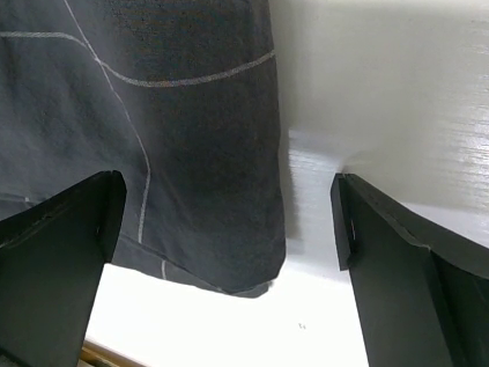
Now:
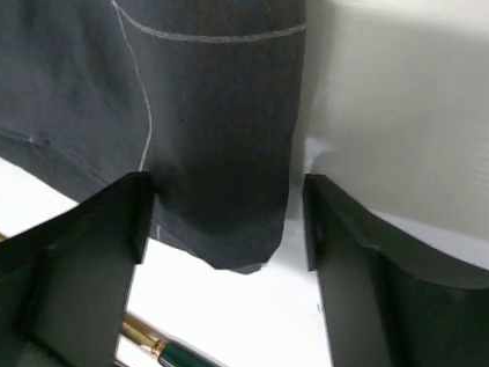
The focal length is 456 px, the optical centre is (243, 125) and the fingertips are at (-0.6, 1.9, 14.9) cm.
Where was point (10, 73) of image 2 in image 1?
[0, 139]
